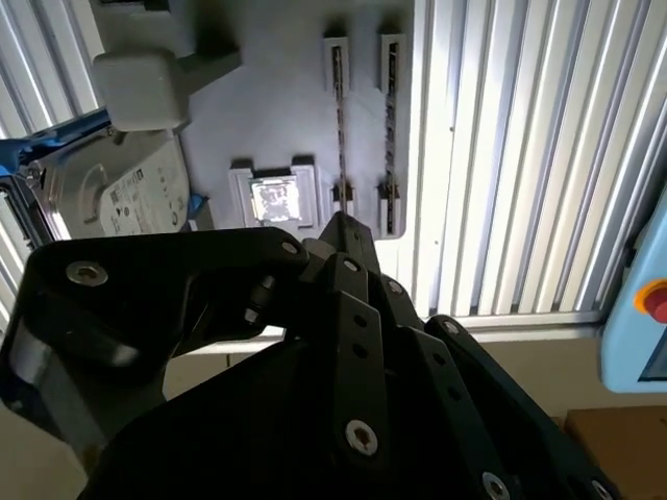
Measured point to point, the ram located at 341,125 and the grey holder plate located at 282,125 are 43 millimeters apart.
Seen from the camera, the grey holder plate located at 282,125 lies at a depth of 302 millimeters.
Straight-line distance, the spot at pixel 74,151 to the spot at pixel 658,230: 394 millimeters.
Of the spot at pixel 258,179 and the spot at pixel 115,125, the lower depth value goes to the spot at pixel 115,125.
